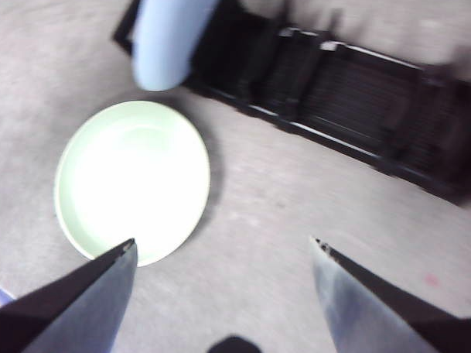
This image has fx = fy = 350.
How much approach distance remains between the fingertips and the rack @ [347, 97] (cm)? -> 27.4 cm in the pointing direction.
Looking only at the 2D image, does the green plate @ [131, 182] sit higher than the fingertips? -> Yes.
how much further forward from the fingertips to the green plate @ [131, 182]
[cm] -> That'd be 29.4 cm.
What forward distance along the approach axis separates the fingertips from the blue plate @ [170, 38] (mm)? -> The blue plate @ [170, 38]: 193 mm.
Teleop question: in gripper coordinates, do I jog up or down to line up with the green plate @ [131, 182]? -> Go down.
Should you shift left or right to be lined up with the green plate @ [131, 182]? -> I'd say left.
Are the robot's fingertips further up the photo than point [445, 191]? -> No.
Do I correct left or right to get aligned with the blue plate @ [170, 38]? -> Hmm, left.
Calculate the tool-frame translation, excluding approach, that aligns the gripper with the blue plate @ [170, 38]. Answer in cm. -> Shift 4.8 cm left and 7.7 cm up.
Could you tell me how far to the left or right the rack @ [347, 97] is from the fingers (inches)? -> Approximately 5.1 in right.
